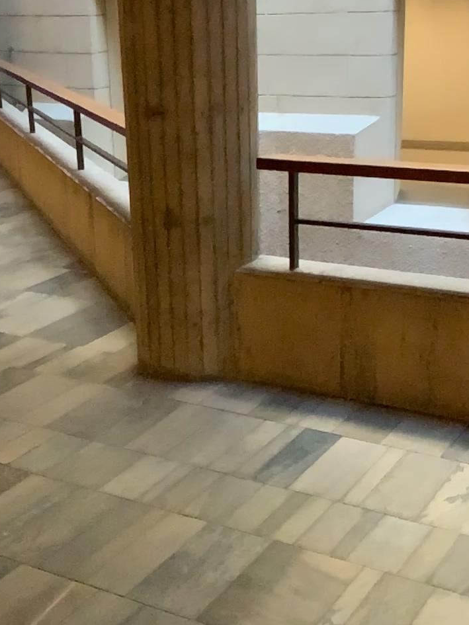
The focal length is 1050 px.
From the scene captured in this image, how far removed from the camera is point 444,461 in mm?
3620

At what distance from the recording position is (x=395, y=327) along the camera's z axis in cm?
399

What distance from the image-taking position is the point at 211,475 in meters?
3.54

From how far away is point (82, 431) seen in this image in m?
3.89

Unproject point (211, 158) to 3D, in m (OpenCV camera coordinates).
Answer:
(-0.09, -0.59, 4.05)

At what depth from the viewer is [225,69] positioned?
4.00 meters

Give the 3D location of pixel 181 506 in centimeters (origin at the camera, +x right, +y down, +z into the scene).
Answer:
(-17, 61, 335)

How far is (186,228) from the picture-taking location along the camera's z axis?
414cm

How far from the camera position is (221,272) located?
13.8 feet

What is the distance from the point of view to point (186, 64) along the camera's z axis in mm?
3939

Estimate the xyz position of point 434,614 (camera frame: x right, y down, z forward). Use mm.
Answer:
(515, 780, 2762)

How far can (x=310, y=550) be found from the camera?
308cm
